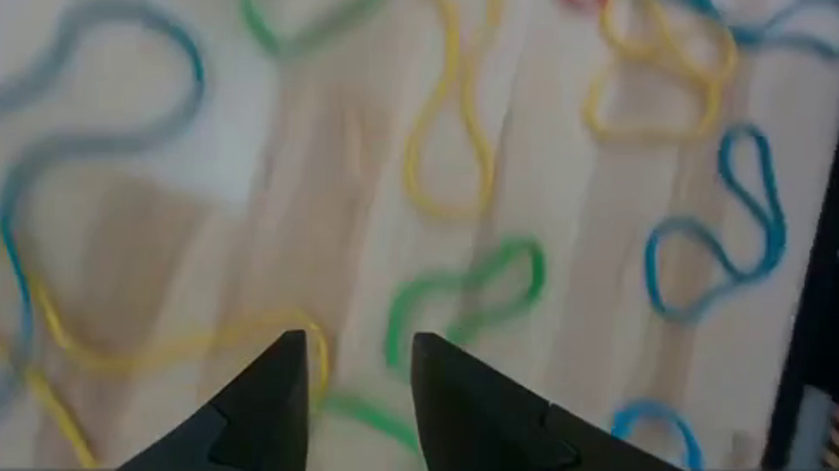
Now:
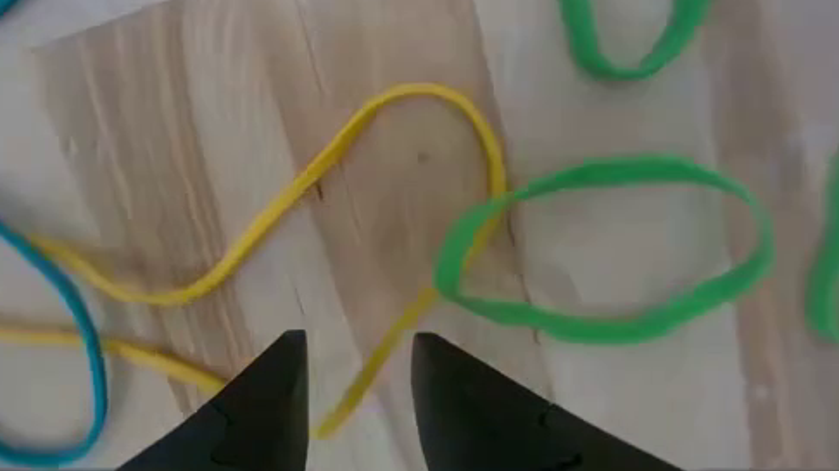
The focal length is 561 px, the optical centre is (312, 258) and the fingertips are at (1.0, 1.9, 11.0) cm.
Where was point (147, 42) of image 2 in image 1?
[175, 214]
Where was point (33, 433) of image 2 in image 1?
out of view
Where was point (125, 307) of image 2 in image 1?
[54, 348]
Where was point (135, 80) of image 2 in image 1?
[157, 225]
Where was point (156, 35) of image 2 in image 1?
[181, 215]
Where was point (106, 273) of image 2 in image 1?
[59, 319]
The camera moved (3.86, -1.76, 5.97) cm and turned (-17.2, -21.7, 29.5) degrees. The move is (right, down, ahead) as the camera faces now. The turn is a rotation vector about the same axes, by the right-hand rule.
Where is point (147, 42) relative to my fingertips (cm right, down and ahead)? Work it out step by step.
In image 1: (175, 214)
Lens distortion: small
With the camera's turn undone = (175, 214) rotated by (17.2, 21.7, -29.5) degrees = (333, 67)
Shift in x = 333 - 147 = 186 px
Pixels from centre = 333 - 312 = 21 px
Depth = (focal length * move right - pixels from centre * move ahead) / shift = (561 * 3.86 - 21 * 5.97) / 186 = (2165.46 - 125.37) / 186 = 2040.09 / 186 = 11.0 cm
Right of the camera = (x - centre x) * depth / focal length = (147 - 312) * 11.0 / 561 = -3.2 cm
Down from the camera = (y - centre y) * depth / focal length = (42 - 258) * 11.0 / 561 = -4.2 cm
Offset = (right, down, depth) - fingertips = (-3.2, -4.2, 11.0) - (1.0, 1.9, 11.0) = (-4.2, -6.1, 0.0) cm
Would the fingertips close on that exact spot? no
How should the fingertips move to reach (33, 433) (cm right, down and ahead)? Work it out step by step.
In image 1: out of view, so can't triangulate
Depth ~ 13.0 cm
Right of the camera = (x - centre x) * depth / focal length = (33 - 312) * 13.0 / 561 = -6.5 cm
Down from the camera = (y - centre y) * depth / focal length = (433 - 258) * 13.0 / 561 = 4.1 cm
Offset = (right, down, depth) - fingertips = (-6.5, 4.1, 13.0) - (1.0, 1.9, 11.0) = (-7.5, 2.2, 2.0) cm
Would the fingertips close on that exact spot? no
